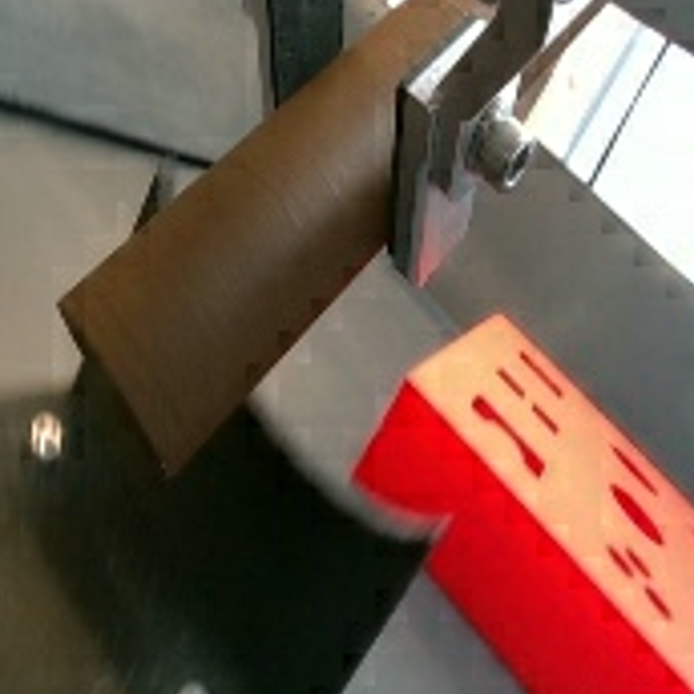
I need the depth offset of the spot at pixel 611,86 relative to the spot at pixel 143,691, please. Answer: 43.5cm
